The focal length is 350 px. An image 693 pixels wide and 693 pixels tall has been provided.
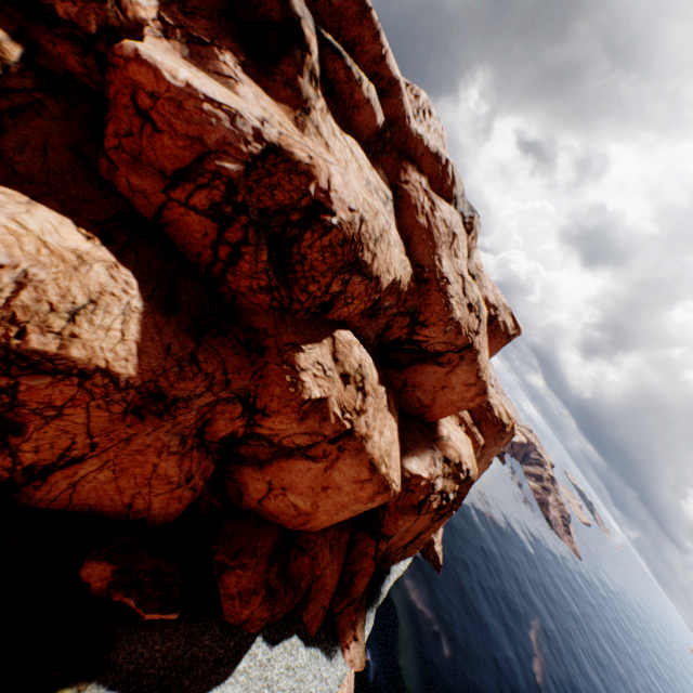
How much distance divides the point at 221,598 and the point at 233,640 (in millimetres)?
3297

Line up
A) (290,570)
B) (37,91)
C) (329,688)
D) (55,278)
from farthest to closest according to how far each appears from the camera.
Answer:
(329,688) > (290,570) > (37,91) > (55,278)

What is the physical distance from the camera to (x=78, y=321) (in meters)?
12.6

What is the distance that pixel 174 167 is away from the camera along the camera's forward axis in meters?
16.8

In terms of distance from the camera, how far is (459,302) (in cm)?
3084

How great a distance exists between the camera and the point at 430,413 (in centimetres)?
3628

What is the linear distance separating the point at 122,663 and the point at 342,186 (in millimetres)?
27986

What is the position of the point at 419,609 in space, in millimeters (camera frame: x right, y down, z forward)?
(8879, 31899, 42094)

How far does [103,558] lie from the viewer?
17.7m

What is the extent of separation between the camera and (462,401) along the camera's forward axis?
35969 mm

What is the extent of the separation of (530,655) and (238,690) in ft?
189

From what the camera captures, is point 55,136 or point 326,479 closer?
point 55,136

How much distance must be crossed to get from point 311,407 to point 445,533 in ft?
165

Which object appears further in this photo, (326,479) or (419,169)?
(419,169)

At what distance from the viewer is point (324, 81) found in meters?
23.5

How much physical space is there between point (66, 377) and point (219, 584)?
1770 centimetres

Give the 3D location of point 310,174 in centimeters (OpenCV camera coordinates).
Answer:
(-192, -906, 1830)

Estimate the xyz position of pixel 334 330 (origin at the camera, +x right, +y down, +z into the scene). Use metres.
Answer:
(-0.86, -1.08, 23.83)

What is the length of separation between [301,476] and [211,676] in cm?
1340

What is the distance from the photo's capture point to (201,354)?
58.0 feet

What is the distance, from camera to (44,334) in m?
11.8

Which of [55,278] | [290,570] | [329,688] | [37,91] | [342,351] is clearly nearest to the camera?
[55,278]

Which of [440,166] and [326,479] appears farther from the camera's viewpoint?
[440,166]
